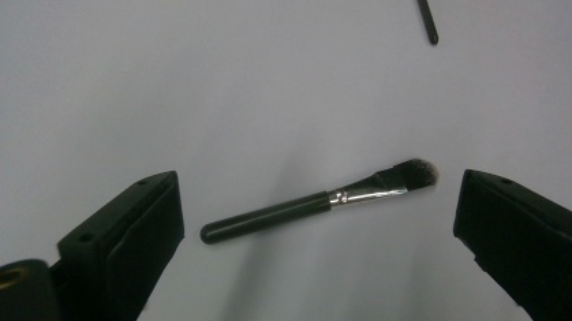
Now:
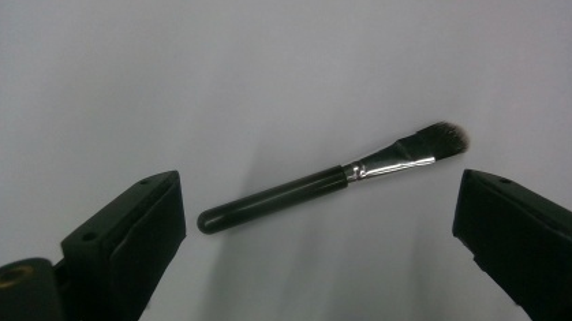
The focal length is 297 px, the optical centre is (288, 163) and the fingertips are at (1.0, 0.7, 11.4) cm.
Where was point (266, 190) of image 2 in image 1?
[261, 209]
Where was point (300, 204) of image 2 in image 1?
[290, 223]
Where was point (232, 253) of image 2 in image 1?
[232, 264]
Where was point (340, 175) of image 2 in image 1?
[325, 199]
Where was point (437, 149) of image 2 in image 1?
[410, 181]
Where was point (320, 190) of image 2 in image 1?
[307, 211]
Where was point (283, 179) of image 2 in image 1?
[275, 200]
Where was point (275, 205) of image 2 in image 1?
[268, 222]
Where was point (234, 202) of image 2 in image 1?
[233, 218]
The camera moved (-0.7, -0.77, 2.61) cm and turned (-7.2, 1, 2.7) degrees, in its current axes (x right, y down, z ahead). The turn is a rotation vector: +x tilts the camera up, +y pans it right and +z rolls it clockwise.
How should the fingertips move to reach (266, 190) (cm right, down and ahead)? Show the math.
Same point in image 1: (261, 209)
Lens distortion: small
Without the rotation = (261, 209) rotated by (7.2, -1, -2.7) degrees = (257, 173)
Shift in y = 173 - 190 = -17 px
Pixels from centre = 173 - 163 = 10 px
Depth = (focal length · move down - pixels from centre · move ahead) / shift = (297 · (-0.77) - 10 · 2.61) / (-17) = (-228.69 - 26.1) / (-17) = -254.79 / (-17) = 15.0 cm
Right of the camera = (x - centre x) · depth / focal length = (266 - 288) · 15.0 / 297 = -1.1 cm
Down from the camera = (y - centre y) · depth / focal length = (190 - 163) · 15.0 / 297 = 1.4 cm
From the fingertips = (right, down, depth) - fingertips = (-1.1, 1.4, 15.0) - (1.0, 0.7, 11.4) = (-2.1, 0.7, 3.6) cm
Would the fingertips close on that exact spot? no
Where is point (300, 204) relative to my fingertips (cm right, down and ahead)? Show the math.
Same point in image 1: (290, 223)
Lens distortion: small
Without the rotation = (290, 223) rotated by (7.2, -1, -2.7) degrees = (287, 185)
Shift in y = 185 - 204 = -19 px
Pixels from centre = 185 - 163 = 22 px
Depth = (focal length · move down - pixels from centre · move ahead) / shift = (297 · (-0.77) - 22 · 2.61) / (-19) = (-228.69 - 57.42) / (-19) = -286.11 / (-19) = 15.1 cm
Right of the camera = (x - centre x) · depth / focal length = (300 - 288) · 15.1 / 297 = 0.6 cm
Down from the camera = (y - centre y) · depth / focal length = (204 - 163) · 15.1 / 297 = 2.1 cm
From the fingertips = (right, down, depth) - fingertips = (0.6, 2.1, 15.1) - (1.0, 0.7, 11.4) = (-0.4, 1.4, 3.7) cm
Would the fingertips close on that exact spot? no
